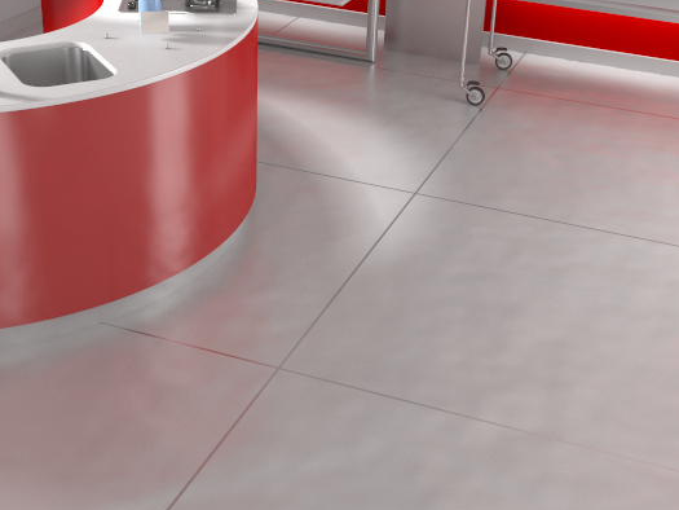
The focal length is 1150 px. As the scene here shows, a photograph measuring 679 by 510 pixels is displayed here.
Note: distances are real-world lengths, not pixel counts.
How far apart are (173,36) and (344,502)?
1833mm

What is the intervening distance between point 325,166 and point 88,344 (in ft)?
5.71

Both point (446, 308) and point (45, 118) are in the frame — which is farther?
point (446, 308)

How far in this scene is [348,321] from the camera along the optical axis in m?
4.16

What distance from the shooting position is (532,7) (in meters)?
6.80

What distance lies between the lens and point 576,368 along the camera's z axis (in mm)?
3950

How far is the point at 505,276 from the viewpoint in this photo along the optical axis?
14.7 ft

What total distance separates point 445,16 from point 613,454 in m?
3.69

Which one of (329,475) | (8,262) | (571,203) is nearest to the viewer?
(329,475)

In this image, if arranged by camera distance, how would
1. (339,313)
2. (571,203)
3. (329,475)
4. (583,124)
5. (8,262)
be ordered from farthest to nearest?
1. (583,124)
2. (571,203)
3. (339,313)
4. (8,262)
5. (329,475)

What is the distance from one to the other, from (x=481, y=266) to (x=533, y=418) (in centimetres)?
99

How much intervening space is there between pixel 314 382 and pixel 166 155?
3.06ft

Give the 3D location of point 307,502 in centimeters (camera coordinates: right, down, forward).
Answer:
(-9, 70, 331)

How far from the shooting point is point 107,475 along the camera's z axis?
3378 mm

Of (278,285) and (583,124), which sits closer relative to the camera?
(278,285)

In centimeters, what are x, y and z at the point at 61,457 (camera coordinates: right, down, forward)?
(-82, 60, 344)

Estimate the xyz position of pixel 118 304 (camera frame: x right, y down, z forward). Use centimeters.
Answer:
(-79, 18, 411)

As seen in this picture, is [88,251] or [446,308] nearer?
[88,251]

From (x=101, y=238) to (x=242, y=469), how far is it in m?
0.98

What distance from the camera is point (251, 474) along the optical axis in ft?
11.2

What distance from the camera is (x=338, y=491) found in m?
3.35

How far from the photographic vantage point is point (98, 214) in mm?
3851

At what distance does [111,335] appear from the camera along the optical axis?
402 centimetres
